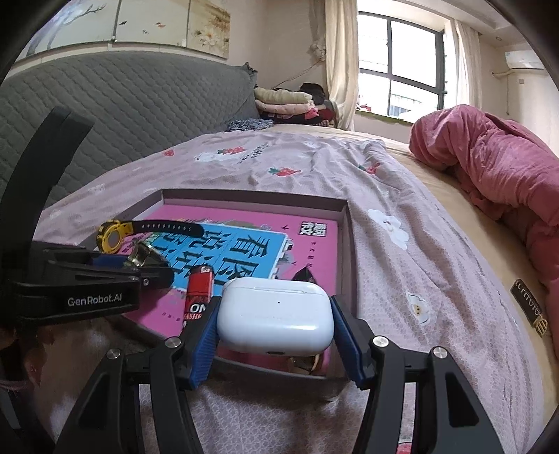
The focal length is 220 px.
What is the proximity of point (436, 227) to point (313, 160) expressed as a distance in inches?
14.01

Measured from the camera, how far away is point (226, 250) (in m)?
0.22

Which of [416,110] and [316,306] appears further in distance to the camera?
[416,110]

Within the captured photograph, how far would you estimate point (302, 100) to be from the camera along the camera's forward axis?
5.018 feet

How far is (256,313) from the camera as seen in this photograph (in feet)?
0.31

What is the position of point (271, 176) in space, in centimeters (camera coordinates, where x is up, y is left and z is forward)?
(14.3, 1.2, 43.4)

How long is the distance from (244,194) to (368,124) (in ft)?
8.99

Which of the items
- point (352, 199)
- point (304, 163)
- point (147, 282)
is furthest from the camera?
point (304, 163)

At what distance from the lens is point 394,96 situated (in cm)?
237.9

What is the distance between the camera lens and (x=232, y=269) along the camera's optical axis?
200 millimetres

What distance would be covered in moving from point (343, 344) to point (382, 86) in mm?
3710

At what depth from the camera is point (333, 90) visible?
199.2cm

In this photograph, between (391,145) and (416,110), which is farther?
(416,110)

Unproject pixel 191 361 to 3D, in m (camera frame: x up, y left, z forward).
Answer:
(-0.044, 0.032, 0.067)

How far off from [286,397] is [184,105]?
122.4 centimetres

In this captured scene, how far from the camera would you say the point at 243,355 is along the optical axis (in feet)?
0.42

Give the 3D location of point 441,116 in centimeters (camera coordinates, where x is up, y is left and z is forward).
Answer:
(49.8, -63.2, 53.4)

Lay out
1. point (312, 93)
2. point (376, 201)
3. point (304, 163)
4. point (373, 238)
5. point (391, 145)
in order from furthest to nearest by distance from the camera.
point (312, 93) > point (391, 145) > point (304, 163) > point (376, 201) > point (373, 238)

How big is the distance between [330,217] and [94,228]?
1.270ft

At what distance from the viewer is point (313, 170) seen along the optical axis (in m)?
0.47

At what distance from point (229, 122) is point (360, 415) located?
1.56m

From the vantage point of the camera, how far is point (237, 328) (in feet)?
0.30

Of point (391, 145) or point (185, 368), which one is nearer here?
point (185, 368)
